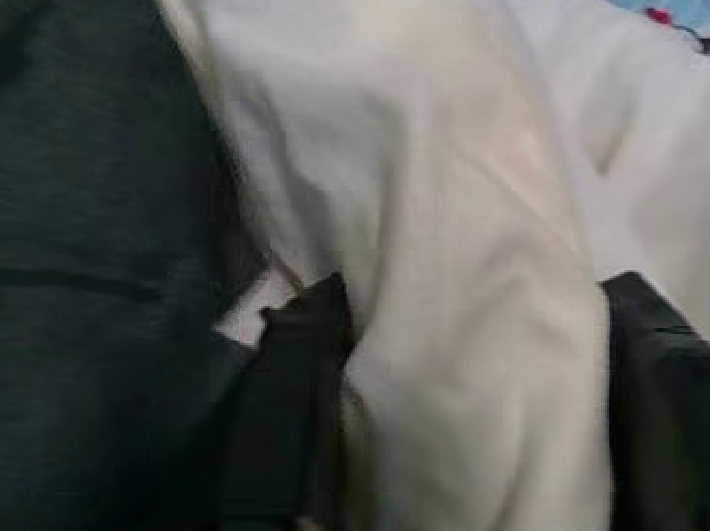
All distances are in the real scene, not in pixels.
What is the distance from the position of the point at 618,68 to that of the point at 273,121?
75mm

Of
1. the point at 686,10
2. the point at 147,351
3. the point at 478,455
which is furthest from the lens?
the point at 686,10

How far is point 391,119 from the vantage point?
0.301 feet

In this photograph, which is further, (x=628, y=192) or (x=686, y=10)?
(x=686, y=10)

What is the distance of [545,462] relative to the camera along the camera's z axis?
7.4 cm

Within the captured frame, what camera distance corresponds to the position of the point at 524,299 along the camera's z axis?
0.082 m

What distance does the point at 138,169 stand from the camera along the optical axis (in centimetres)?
10.7

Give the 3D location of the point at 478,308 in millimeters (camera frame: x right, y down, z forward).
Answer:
(13, 5, 81)

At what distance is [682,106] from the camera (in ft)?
0.445

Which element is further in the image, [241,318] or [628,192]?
[628,192]

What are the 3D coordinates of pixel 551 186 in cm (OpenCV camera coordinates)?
(2.4, -1.0, 9.2)

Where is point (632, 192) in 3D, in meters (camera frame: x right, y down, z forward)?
(0.049, -0.013, 0.132)

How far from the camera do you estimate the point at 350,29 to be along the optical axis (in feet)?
0.322

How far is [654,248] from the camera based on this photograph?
0.419ft

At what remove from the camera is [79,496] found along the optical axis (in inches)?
3.43

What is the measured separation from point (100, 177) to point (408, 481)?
5.9 cm

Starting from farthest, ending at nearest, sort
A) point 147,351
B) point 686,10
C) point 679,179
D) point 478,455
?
point 686,10 → point 679,179 → point 147,351 → point 478,455

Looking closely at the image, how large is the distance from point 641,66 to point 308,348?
94mm

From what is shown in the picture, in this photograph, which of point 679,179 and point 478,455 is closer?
point 478,455

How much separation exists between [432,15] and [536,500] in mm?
61

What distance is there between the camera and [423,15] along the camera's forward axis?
0.098 meters

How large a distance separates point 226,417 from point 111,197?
0.132ft

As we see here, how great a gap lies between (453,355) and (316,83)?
0.040 metres
